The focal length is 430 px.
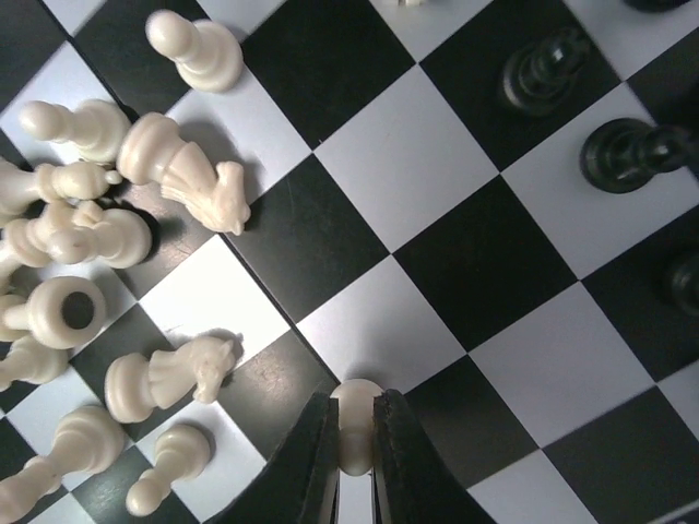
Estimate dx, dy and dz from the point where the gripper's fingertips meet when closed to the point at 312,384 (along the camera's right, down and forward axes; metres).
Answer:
(-0.011, -0.001, 0.020)

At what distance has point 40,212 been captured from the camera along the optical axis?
4.67 inches

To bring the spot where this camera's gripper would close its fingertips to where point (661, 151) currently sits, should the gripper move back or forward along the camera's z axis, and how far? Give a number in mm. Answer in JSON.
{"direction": "back", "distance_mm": 22}

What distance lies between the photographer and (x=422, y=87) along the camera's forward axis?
0.10 metres

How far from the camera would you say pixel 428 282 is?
0.346ft

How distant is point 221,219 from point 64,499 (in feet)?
0.36

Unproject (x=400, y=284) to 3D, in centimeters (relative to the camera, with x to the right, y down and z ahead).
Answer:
(1.2, 0.6, 10.7)

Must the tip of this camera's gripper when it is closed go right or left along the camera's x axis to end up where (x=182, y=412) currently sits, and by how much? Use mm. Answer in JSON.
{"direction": "left", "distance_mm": 49}

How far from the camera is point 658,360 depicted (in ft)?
0.33

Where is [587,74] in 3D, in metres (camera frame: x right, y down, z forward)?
(0.052, -0.041, 0.092)

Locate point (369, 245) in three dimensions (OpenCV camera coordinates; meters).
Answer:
(0.005, -0.004, 0.106)

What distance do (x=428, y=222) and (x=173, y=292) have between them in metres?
0.07

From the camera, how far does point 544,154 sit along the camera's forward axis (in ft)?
0.32

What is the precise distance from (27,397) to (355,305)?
10.8cm

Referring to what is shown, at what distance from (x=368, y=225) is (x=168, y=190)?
0.05 meters

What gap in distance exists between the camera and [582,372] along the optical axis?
104 millimetres

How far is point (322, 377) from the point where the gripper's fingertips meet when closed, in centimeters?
2.1

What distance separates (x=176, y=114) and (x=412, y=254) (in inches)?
2.74

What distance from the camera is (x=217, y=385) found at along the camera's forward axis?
0.11m

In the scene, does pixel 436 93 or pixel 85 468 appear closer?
pixel 436 93

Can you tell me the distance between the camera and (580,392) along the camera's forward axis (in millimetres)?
105

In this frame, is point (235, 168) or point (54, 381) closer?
point (235, 168)

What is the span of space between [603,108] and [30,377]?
0.16 meters

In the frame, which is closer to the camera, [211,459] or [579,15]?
[579,15]

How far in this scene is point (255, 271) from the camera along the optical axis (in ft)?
0.37
